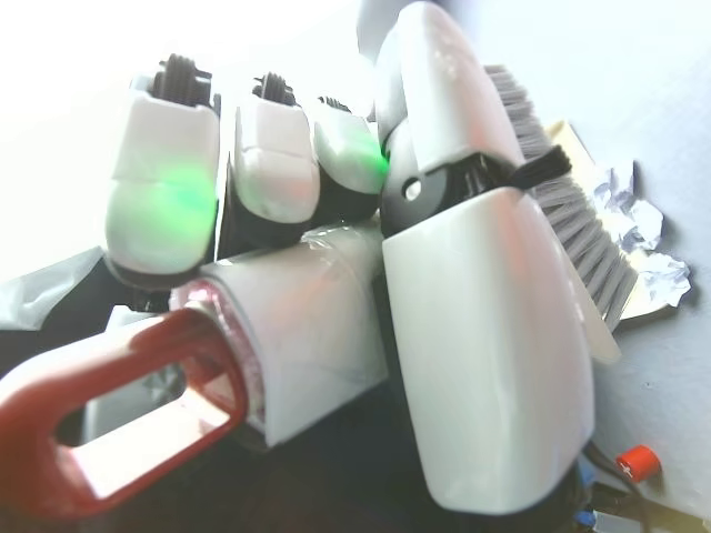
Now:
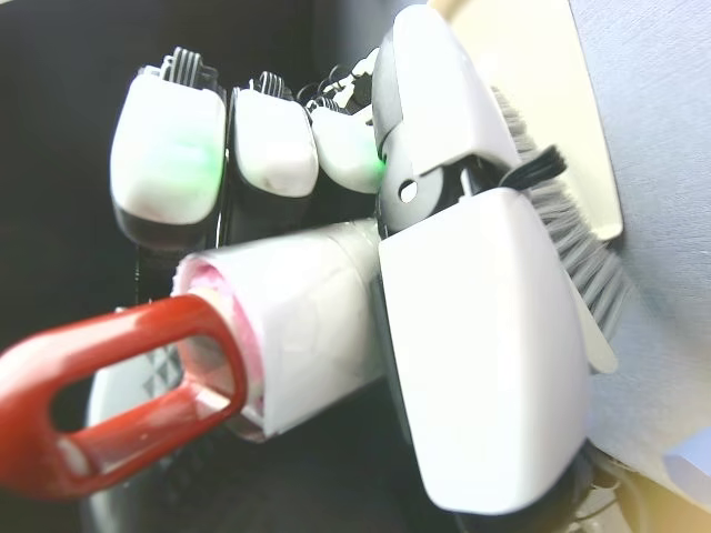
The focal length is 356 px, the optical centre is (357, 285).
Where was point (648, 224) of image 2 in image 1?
[687, 302]
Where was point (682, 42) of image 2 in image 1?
[671, 188]
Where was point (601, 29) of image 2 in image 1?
[619, 183]
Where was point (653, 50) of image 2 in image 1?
[655, 193]
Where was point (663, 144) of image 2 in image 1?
[679, 247]
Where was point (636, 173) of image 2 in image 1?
[667, 267]
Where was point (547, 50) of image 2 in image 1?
[586, 196]
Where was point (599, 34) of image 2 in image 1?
[619, 186]
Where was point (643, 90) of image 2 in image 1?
[656, 215]
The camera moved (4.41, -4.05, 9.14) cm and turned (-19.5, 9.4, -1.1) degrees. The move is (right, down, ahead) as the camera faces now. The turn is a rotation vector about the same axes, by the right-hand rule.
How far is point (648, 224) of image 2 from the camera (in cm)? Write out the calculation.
Same point in image 1: (687, 302)
Lens distortion: too large to triangulate
Estimated depth: about 18.2 cm
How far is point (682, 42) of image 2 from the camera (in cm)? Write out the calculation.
Same point in image 1: (671, 188)
Lens distortion: too large to triangulate
Estimated depth: about 13.3 cm
